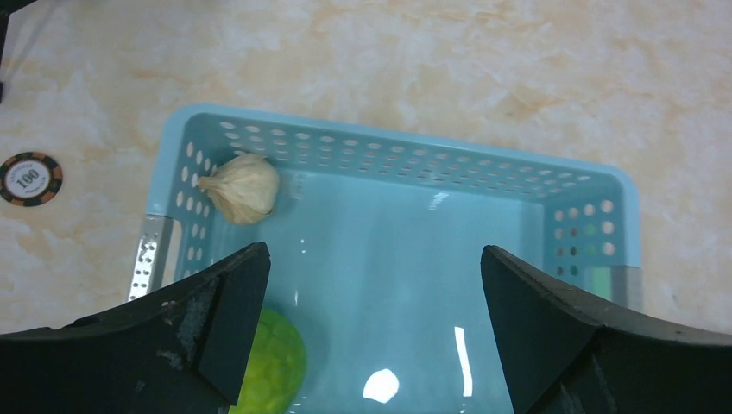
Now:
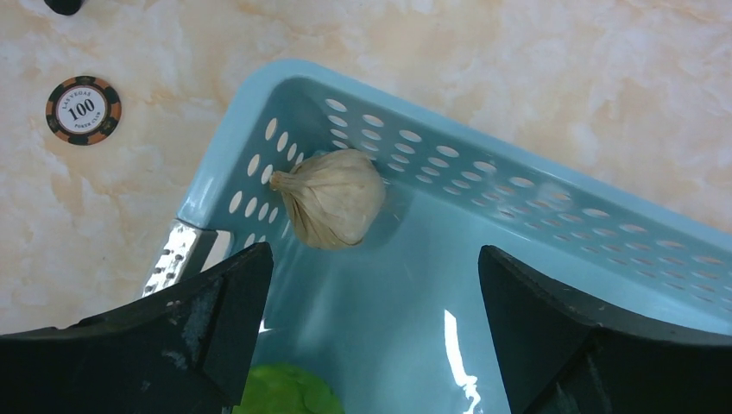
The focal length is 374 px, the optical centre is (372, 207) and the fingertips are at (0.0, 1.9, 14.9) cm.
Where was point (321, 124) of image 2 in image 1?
[222, 141]
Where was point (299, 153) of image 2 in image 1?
[213, 165]
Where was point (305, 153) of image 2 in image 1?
[216, 164]
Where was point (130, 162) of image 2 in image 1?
[81, 208]
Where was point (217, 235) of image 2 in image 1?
[174, 223]
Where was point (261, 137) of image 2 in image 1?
[185, 155]
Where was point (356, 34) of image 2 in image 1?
[231, 75]
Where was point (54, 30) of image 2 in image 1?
out of view
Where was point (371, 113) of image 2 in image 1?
[254, 125]
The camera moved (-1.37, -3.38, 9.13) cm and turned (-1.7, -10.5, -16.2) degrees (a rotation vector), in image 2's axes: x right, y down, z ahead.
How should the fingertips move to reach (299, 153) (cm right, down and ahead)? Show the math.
In image 1: (213, 165)
Lens distortion: small
Without the rotation = (213, 165) rotated by (1.7, 10.5, 16.2) degrees = (306, 125)
Shift in y = 125 − 153 = -28 px
Pixels from centre = 125 − 207 = -82 px
Depth = (focal length × move down − pixels from centre × move ahead) ÷ shift = (374 × (-3.38) − (-82) × 9.13) ÷ (-28) = (-1264.12 − (-748.66)) ÷ (-28) = -515.46 ÷ (-28) = 18.4 cm
Right of the camera = (x − centre x) × depth ÷ focal length = (299 − 372) × 18.4 ÷ 374 = -3.6 cm
Down from the camera = (y − centre y) × depth ÷ focal length = (153 − 207) × 18.4 ÷ 374 = -2.7 cm
Offset = (right, down, depth) − fingertips = (-3.6, -2.7, 18.4) − (0.0, 1.9, 14.9) = (-3.6, -4.6, 3.5) cm
If I closed now, would that point be between the fingertips? no
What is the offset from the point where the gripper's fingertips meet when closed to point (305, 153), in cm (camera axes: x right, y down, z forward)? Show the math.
In image 1: (216, 164)
Lens distortion: small
Without the rotation = (216, 164) rotated by (1.7, 10.5, 16.2) degrees = (309, 125)
Shift in y = 125 − 153 = -28 px
Pixels from centre = 125 − 207 = -82 px
Depth = (focal length × move down − pixels from centre × move ahead) ÷ shift = (374 × (-3.38) − (-82) × 9.13) ÷ (-28) = (-1264.12 − (-748.66)) ÷ (-28) = -515.46 ÷ (-28) = 18.4 cm
Right of the camera = (x − centre x) × depth ÷ focal length = (305 − 372) × 18.4 ÷ 374 = -3.3 cm
Down from the camera = (y − centre y) × depth ÷ focal length = (153 − 207) × 18.4 ÷ 374 = -2.7 cm
Offset = (right, down, depth) − fingertips = (-3.3, -2.7, 18.4) − (0.0, 1.9, 14.9) = (-3.3, -4.6, 3.5) cm
If I closed now, would that point be between the fingertips? no
